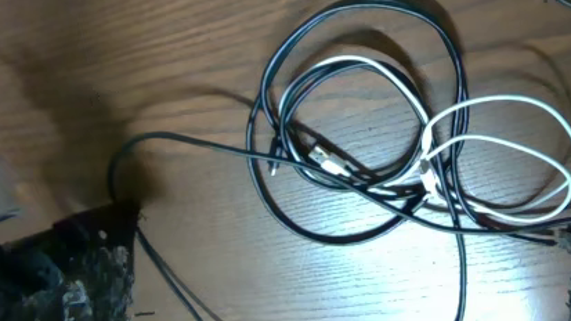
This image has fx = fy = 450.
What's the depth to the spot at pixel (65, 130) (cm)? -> 39.3 centimeters or so.
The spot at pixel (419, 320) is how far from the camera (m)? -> I'd say 0.361 meters.
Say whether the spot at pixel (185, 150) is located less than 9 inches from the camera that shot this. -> nope
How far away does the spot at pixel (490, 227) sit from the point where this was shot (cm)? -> Roughly 31.8 centimeters.
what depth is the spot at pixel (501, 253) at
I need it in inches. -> Close to 12.7 inches.
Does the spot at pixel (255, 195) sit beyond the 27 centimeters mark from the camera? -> yep
